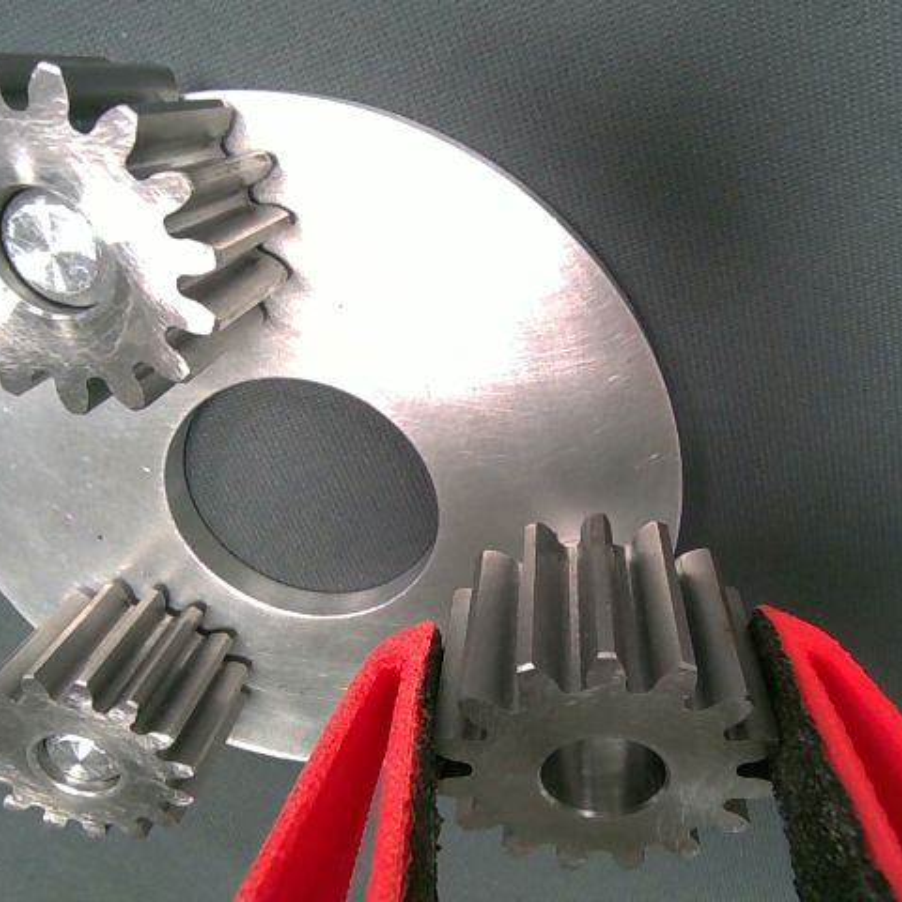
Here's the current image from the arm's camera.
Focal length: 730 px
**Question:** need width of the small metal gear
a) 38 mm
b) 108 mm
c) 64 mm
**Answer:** a) 38 mm

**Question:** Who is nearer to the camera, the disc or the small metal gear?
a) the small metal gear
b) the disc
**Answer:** a) the small metal gear

